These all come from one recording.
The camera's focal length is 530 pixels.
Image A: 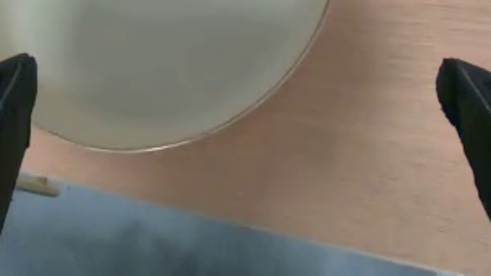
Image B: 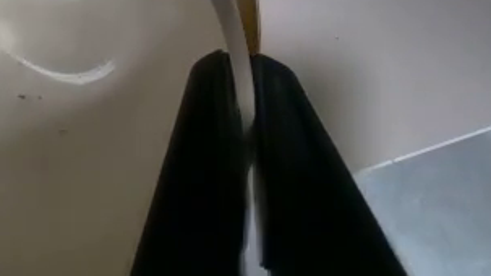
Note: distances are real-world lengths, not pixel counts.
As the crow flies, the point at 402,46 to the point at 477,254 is 43.8 centimeters.
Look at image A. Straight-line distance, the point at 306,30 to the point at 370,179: 5.9 centimeters.
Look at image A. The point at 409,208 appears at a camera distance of 19.6 centimeters.
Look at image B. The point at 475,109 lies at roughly 16.9 centimeters from the camera.
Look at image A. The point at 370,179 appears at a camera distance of 19.9 centimeters.
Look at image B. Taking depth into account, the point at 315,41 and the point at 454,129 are 5.1 centimeters apart.
